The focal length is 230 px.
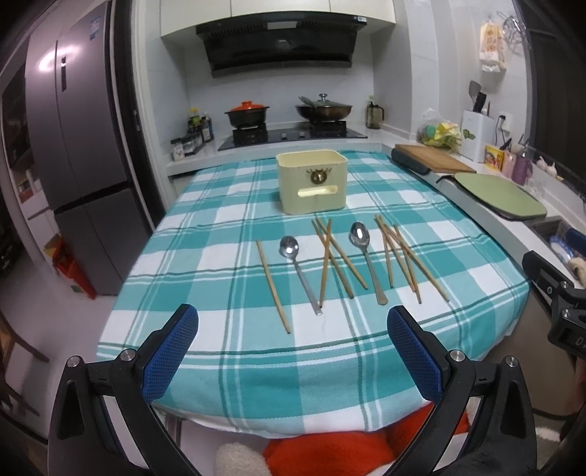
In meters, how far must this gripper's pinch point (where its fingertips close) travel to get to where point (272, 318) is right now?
0.199

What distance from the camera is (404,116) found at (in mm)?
1001

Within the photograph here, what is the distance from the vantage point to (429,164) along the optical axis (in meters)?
0.618

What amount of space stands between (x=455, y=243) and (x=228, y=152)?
92.6 cm

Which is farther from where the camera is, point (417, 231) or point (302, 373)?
point (417, 231)

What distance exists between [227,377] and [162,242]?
39.0 centimetres

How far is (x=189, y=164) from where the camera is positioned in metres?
0.913

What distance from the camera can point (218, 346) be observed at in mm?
274

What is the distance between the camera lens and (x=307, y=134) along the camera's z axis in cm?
109.0

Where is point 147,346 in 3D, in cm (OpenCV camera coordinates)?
(-5.6, 4.1, 6.9)

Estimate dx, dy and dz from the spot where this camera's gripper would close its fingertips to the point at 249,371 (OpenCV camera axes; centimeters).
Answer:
(-5.1, 12.5, 11.3)

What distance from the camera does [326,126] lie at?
111.5 centimetres

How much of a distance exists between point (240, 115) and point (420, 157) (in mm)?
876

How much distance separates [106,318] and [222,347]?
1.556 metres

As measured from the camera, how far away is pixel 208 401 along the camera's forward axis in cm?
20.9

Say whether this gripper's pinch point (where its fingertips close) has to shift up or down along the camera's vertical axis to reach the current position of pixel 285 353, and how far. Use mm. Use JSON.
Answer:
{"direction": "down", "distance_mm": 106}

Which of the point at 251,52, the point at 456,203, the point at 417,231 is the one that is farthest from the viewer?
the point at 251,52

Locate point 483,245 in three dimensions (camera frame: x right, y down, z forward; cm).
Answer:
(45.0, 0.7, 38.8)

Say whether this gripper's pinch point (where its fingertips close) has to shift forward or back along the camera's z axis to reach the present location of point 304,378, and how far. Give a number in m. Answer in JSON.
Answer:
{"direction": "forward", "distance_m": 0.105}

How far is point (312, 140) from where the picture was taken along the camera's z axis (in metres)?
0.977

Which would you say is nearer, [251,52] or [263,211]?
[263,211]

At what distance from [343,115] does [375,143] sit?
276mm

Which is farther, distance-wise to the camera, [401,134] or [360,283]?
[401,134]

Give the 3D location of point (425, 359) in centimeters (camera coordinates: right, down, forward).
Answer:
(5.0, 4.4, 6.5)

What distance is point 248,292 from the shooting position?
35.6 cm

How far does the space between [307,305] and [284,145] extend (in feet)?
2.647

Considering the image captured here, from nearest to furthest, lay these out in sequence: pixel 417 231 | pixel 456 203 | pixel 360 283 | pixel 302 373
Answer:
pixel 302 373, pixel 360 283, pixel 417 231, pixel 456 203
